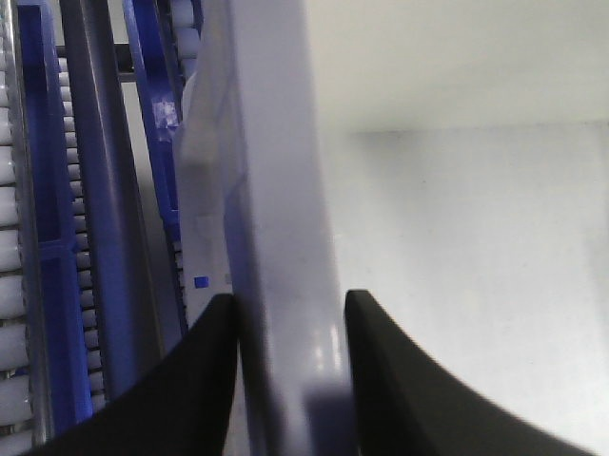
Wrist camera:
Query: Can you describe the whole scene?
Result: A close-up view shows a long grey bar running from the top of the photo down between two dark gripper fingers. To the left are dark rails, blue parts and a row of rounded whitish shapes, while the right side is mostly plain pale surfaces.
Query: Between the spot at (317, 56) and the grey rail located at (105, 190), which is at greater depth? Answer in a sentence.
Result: Of the spot at (317, 56) and the grey rail located at (105, 190), the one with the larger depth is the grey rail located at (105, 190).
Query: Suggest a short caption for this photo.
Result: Gripper fingers around a grey bar
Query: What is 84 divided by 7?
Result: It is 12
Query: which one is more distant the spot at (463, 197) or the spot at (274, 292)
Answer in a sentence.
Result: Comparing the spot at (463, 197) with the spot at (274, 292), the object at greater depth is the spot at (463, 197).
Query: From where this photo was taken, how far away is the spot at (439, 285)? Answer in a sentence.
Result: The distance from the camera to the spot at (439, 285) is 31.9 centimeters.
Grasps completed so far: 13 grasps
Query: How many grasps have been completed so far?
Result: 13 grasps
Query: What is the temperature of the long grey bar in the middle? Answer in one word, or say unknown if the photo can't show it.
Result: Unknown
